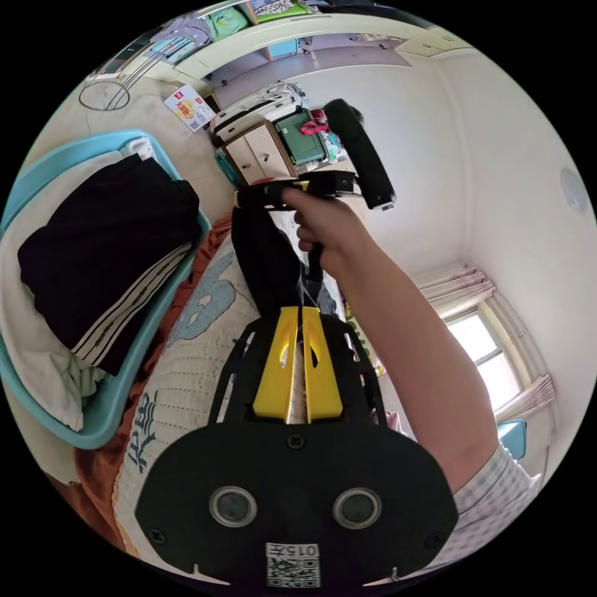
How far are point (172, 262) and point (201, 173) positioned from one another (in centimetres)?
108.4

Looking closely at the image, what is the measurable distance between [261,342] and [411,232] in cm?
283.1

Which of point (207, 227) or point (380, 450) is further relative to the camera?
point (207, 227)

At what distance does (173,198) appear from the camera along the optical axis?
282mm

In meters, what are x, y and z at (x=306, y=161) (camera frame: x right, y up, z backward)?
(0.058, 1.421, -1.420)

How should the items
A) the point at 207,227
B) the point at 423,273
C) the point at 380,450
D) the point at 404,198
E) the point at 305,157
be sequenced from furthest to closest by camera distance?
the point at 423,273
the point at 404,198
the point at 305,157
the point at 207,227
the point at 380,450

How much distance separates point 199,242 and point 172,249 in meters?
0.10

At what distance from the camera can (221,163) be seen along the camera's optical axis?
1103mm

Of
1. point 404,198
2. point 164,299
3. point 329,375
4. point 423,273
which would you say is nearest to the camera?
point 329,375

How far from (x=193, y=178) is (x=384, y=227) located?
2280mm

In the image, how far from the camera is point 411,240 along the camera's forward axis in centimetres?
223.0

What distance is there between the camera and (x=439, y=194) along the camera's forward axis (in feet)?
5.40

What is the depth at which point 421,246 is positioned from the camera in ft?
7.47

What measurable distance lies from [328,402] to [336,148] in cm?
202.4

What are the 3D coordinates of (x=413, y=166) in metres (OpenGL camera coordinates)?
(1.401, 1.699, -1.484)

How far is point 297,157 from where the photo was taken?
4.312ft

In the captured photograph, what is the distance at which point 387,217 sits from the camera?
202.6 cm

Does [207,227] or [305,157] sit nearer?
[207,227]

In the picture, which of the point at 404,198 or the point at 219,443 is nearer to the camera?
the point at 219,443

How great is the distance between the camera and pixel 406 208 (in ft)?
6.21

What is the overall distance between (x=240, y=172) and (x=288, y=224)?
1174 mm

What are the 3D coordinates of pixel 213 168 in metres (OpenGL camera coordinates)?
(-0.689, 1.057, -1.027)

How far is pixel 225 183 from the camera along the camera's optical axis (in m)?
1.16
